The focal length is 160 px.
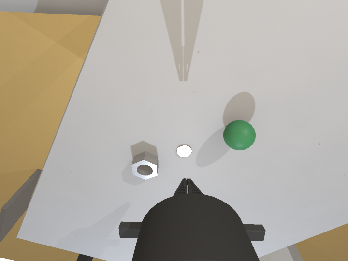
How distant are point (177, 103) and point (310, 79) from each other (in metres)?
0.161

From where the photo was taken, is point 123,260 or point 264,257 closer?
point 123,260

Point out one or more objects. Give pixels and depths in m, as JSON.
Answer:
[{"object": "nut", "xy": [144, 170], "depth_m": 0.273}, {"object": "ball", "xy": [239, 134], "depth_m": 0.199}, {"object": "coin", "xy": [184, 150], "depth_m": 0.257}]

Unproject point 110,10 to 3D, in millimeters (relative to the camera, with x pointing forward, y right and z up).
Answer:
(160, -62, 117)

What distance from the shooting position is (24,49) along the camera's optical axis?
102.8 centimetres

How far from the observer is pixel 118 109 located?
220mm

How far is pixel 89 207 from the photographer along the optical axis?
0.351 meters

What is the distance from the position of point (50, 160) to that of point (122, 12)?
0.253 m

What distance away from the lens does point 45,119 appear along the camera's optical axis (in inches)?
51.61

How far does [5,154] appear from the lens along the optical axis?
1528mm

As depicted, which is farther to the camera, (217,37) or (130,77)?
(130,77)

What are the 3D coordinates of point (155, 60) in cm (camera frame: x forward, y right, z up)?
(18.5, -2.1, 7.9)

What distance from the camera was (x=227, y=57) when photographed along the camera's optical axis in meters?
0.183

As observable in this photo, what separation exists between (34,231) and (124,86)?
1.550 ft

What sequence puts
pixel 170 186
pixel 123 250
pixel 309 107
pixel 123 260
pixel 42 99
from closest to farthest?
pixel 309 107, pixel 170 186, pixel 123 250, pixel 123 260, pixel 42 99

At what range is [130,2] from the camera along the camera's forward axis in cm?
15.7

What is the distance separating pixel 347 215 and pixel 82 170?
1.818ft

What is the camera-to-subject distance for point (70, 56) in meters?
1.049
